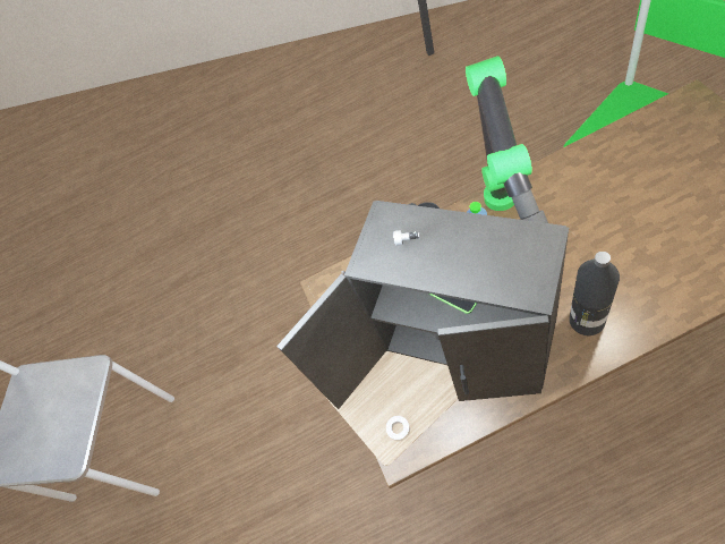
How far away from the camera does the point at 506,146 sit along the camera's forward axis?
4.107 ft

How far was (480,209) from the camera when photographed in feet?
4.92

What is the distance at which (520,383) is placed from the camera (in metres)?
1.27

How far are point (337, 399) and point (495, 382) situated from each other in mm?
405

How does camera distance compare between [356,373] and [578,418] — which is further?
[578,418]

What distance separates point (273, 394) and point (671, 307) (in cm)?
151.1

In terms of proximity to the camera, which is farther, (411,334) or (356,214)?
(356,214)

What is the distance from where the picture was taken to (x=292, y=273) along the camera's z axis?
2.55 metres

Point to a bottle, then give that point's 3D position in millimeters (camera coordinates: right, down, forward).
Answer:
[594, 295], at (510, 51, 1205)

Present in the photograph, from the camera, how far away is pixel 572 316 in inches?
53.71

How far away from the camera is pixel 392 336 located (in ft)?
4.93

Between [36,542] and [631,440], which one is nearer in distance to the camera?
[631,440]

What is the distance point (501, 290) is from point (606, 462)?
115.3 centimetres

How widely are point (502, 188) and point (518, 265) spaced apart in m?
0.57

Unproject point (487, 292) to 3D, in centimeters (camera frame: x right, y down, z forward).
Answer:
(24.0, 4.0, 104.7)

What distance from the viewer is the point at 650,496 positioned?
1767 mm

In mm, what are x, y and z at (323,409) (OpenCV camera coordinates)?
(-156, 549, 2183)

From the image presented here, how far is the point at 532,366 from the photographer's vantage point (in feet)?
3.87
